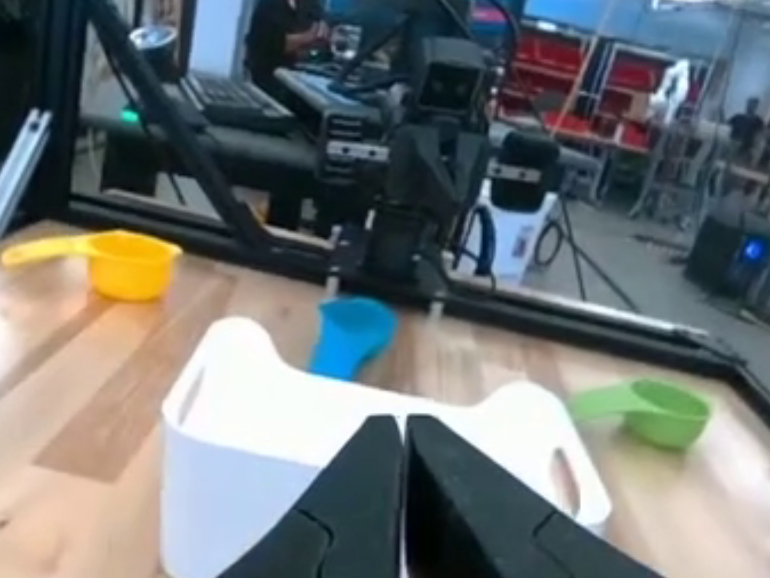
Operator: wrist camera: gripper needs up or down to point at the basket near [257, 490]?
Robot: Down
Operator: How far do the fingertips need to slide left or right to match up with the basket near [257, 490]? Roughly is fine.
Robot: Left 0.04 m
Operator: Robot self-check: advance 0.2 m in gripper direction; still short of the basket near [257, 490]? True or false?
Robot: False
